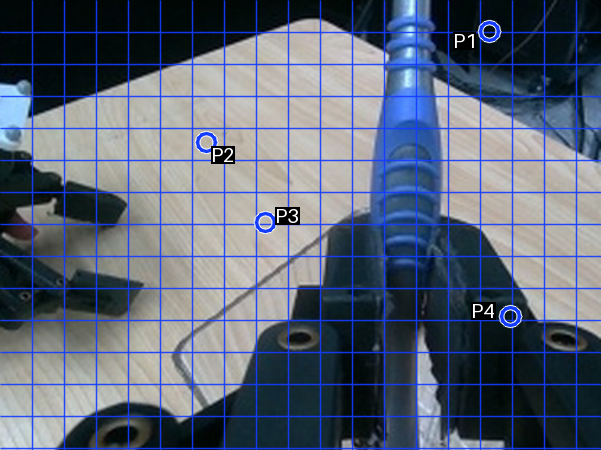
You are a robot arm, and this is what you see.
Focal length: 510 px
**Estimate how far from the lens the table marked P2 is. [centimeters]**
44.5 centimeters

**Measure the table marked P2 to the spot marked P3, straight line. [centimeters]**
11.5 centimeters

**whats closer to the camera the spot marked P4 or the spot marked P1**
The spot marked P4

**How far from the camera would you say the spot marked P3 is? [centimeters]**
36.9 centimeters

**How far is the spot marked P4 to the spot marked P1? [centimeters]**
180.6 centimeters

